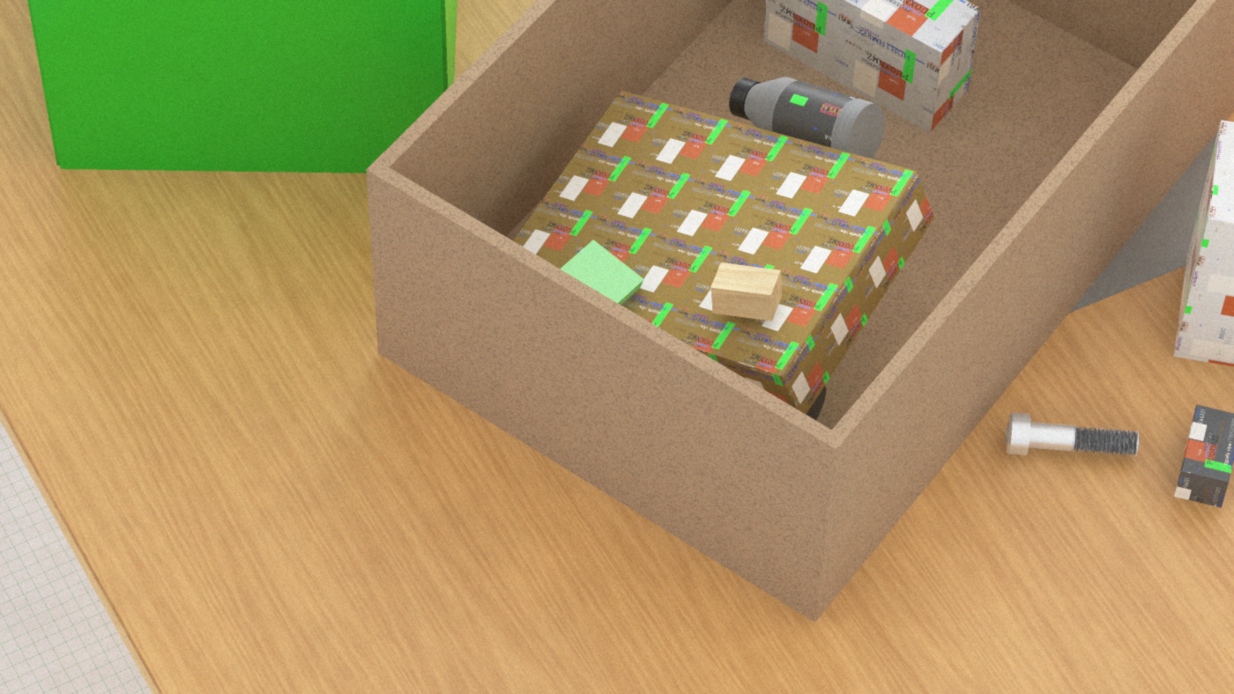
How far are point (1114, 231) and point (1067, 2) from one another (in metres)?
0.242

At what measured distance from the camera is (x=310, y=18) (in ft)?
8.456

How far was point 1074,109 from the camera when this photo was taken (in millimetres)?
2772

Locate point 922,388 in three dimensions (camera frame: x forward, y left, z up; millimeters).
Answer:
(2413, -213, -29)

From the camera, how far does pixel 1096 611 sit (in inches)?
98.30

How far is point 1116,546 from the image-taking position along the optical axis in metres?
2.530

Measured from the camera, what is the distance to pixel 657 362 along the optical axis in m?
2.376

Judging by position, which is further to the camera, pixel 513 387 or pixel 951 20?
pixel 951 20

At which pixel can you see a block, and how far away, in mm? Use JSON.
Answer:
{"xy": [746, 291], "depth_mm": 2437}

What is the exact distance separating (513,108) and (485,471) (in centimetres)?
27.1

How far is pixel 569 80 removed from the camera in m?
2.637

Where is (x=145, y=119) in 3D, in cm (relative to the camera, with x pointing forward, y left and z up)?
(267.2, 36.4, 17.6)

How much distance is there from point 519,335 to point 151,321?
0.330m

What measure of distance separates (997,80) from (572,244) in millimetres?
430

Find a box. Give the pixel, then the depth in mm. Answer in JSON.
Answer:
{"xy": [737, 211], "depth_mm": 2531}

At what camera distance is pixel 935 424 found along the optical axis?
98.04 inches

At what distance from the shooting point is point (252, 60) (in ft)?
8.581
